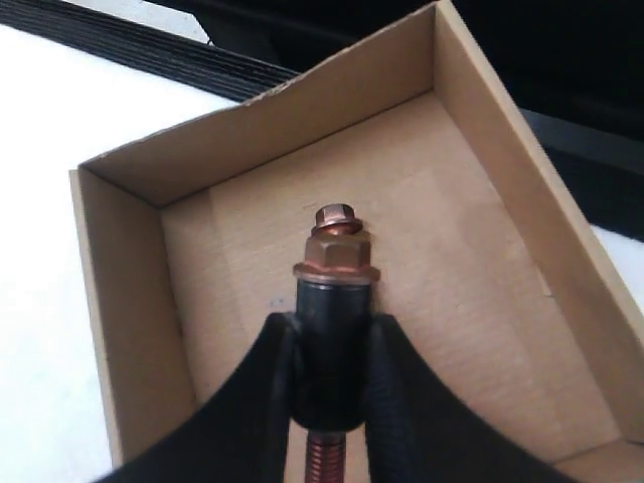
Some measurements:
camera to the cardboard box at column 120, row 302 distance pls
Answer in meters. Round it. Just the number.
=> 0.17
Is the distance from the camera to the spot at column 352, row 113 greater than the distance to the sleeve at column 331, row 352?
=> yes
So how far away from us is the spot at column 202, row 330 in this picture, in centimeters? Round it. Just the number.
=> 20
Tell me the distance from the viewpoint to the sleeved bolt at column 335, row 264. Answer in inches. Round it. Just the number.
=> 4
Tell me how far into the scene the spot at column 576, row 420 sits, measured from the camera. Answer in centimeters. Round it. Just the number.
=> 16
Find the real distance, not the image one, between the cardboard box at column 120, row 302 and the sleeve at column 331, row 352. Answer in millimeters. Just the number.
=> 98
